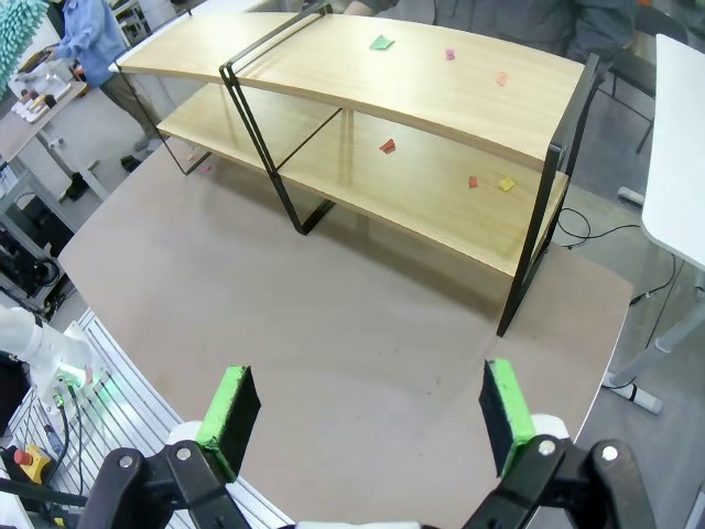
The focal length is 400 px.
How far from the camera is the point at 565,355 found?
1.724 ft

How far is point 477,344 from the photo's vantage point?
0.567m

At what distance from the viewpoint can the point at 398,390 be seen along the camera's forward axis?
0.553 metres

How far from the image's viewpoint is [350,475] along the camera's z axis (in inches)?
19.68

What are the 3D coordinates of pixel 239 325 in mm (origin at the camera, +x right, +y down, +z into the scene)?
(-195, 91, 661)

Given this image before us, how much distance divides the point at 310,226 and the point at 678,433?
156.0 centimetres

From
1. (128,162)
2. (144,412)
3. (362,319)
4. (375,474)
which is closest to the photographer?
(375,474)

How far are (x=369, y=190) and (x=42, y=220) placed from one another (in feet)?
8.429

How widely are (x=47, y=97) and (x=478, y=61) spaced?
225.9cm

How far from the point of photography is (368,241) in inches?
27.75

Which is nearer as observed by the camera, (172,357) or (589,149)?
(172,357)

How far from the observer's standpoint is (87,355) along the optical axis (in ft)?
2.739

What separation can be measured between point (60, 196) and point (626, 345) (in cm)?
371.4

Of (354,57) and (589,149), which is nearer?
(354,57)

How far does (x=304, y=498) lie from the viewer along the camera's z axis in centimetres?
49.2

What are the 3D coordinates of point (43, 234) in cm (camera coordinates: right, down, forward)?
(-196.0, -24.3, 196.9)

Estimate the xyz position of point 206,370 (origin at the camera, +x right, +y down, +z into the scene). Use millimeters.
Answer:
(-247, 165, 625)

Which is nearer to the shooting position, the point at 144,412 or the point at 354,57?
the point at 354,57

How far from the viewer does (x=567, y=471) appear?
0.077 meters

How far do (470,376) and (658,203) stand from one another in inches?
21.28

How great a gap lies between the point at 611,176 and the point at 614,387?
1.163m

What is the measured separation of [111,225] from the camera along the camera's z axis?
0.886 metres

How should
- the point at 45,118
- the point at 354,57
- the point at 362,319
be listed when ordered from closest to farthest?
the point at 354,57, the point at 362,319, the point at 45,118
